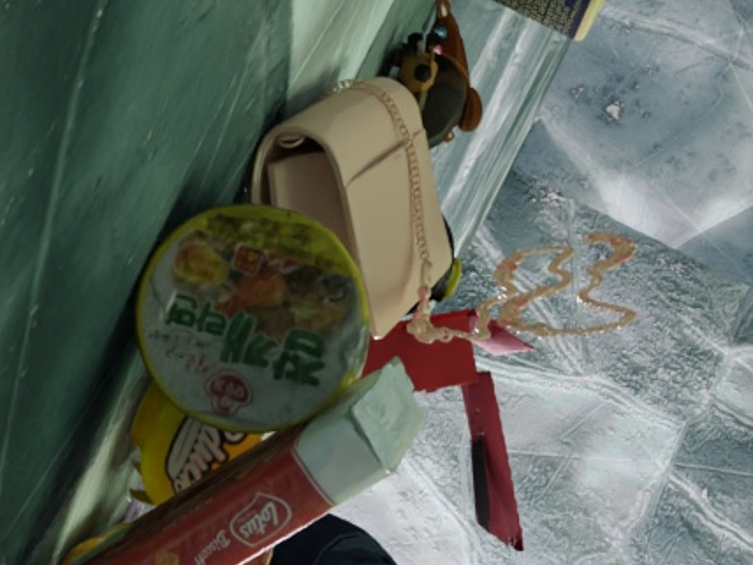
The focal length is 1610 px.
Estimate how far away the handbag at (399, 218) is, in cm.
84.0
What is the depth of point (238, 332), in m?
0.681
